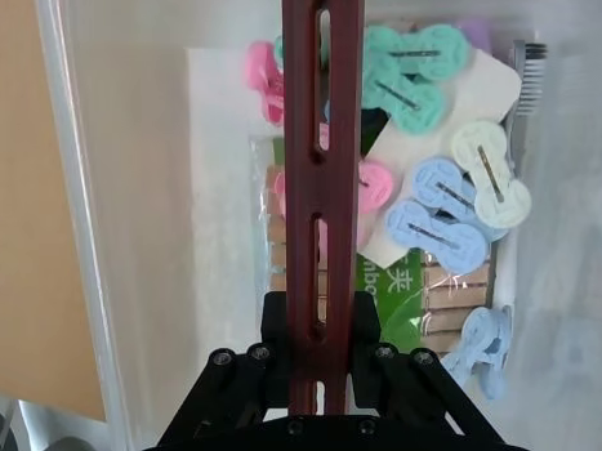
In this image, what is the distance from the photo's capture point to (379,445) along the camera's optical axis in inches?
4.50

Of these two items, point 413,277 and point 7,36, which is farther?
point 7,36

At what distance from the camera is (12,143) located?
1.347 ft

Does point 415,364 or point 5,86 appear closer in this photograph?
point 415,364

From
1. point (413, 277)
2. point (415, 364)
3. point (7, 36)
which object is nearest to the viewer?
point (415, 364)

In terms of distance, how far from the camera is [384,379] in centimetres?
14.8

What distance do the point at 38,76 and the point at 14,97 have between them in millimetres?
30

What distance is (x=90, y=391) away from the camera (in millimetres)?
465

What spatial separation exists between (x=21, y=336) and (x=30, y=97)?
0.751 ft

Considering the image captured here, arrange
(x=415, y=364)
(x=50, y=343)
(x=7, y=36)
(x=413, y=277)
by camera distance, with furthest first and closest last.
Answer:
(x=50, y=343)
(x=7, y=36)
(x=413, y=277)
(x=415, y=364)

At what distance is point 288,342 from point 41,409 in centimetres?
65.9

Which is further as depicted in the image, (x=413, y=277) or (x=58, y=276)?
(x=58, y=276)

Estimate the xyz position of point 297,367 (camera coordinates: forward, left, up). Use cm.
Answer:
(16.0, 0.1, -4.6)

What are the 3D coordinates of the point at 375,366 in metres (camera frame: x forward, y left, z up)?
(0.151, -0.023, -0.043)

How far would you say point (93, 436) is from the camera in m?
0.654

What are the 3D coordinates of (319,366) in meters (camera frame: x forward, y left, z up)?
(0.160, -0.006, -0.045)

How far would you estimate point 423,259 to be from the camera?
264 millimetres

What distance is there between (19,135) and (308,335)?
357mm

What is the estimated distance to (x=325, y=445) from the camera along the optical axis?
0.374 ft

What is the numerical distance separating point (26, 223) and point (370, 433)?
407 mm

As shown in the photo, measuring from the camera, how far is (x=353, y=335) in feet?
0.524

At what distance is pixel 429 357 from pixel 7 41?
0.395 m

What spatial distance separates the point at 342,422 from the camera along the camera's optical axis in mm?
120
